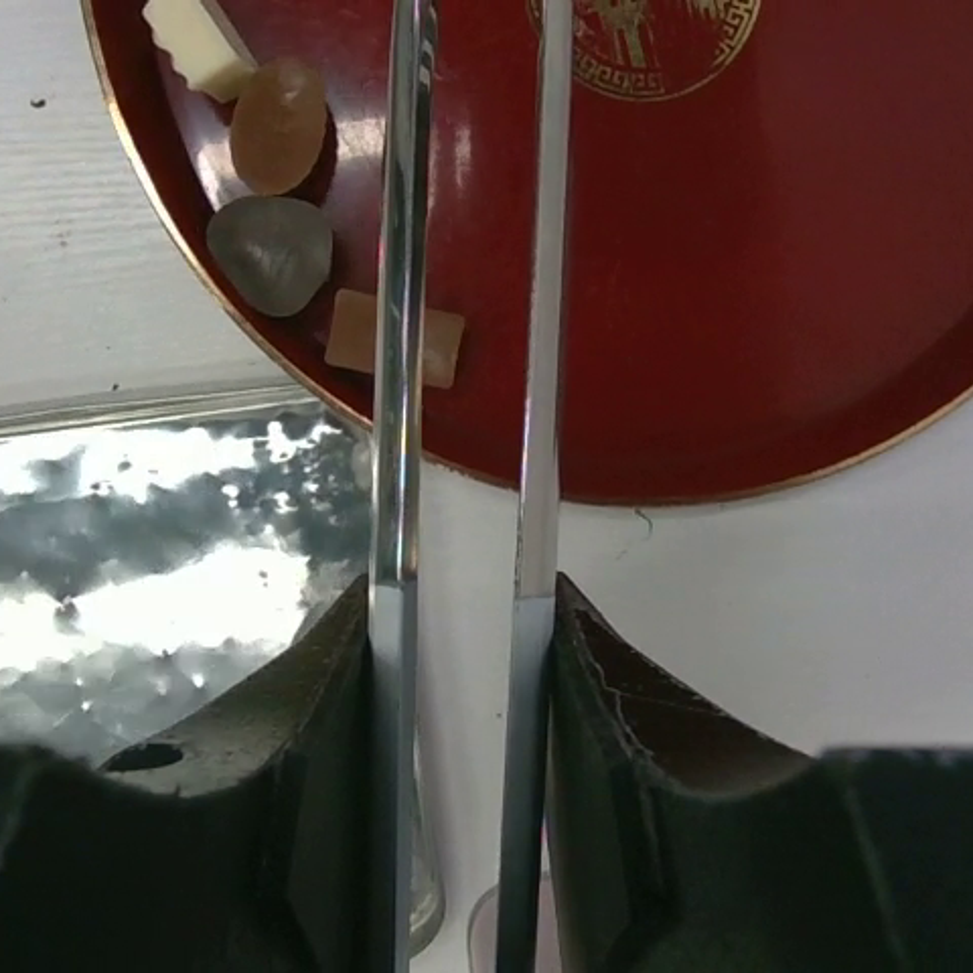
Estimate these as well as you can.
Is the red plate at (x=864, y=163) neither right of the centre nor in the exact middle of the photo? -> no
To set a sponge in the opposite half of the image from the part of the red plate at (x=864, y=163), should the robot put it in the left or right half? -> left
